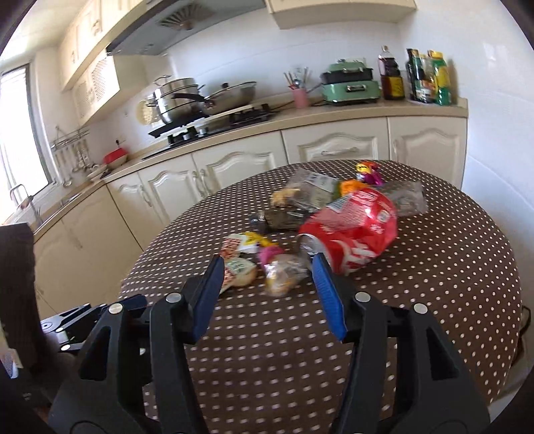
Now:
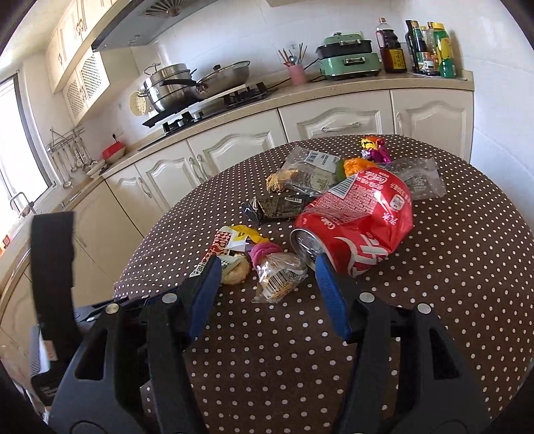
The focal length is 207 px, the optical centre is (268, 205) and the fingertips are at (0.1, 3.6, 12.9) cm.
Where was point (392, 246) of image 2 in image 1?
[378, 250]
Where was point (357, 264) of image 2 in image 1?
[349, 263]
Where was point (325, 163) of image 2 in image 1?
[324, 184]
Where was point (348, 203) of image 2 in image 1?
[343, 216]
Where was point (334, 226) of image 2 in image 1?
[332, 231]
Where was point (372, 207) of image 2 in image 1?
[362, 220]
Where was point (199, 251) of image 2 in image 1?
[209, 254]
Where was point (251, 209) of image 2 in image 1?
[258, 220]
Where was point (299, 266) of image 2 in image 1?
[301, 265]
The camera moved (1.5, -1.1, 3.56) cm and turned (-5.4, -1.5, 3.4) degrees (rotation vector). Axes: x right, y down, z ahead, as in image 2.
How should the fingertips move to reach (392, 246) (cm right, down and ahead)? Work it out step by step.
Match in image 1: (378, 250)
Lens distortion: large, but it mostly cancels out here
Without the rotation = (378, 250) rotated by (5.4, 1.5, -3.4) degrees = (385, 224)
Disparity in y = 224 - 246 = -22 px
Pixels from centre = 224 - 205 = 19 px
Depth = (focal length × move down - pixels from centre × move ahead) / disparity = (207 × (-1.1) - 19 × 3.56) / (-22) = (-227.7 - 67.64) / (-22) = -295.34 / (-22) = 13.4 cm
Right of the camera ≈ 9.4 cm
Down from the camera ≈ 3.1 cm
From the fingertips = (right, down, depth) - fingertips = (9.4, 3.1, 13.4) - (0.1, 3.6, 12.9) = (9.3, -0.5, 0.5) cm
Would the fingertips close on that exact spot? no
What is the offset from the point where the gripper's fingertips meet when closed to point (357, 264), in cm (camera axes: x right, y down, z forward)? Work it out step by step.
Match in image 1: (349, 263)
Lens distortion: small
Without the rotation = (349, 263) rotated by (5.4, 1.5, -3.4) degrees = (356, 238)
Disparity in y = 238 - 264 = -26 px
Pixels from centre = 238 - 205 = 33 px
Depth = (focal length × move down - pixels from centre × move ahead) / disparity = (207 × (-1.1) - 33 × 3.56) / (-26) = (-227.7 - 117.48) / (-26) = -345.18 / (-26) = 13.3 cm
Right of the camera ≈ 6.3 cm
Down from the camera ≈ 4.2 cm
From the fingertips = (right, down, depth) - fingertips = (6.3, 4.2, 13.3) - (0.1, 3.6, 12.9) = (6.2, 0.6, 0.4) cm
Would the fingertips close on that exact spot? no
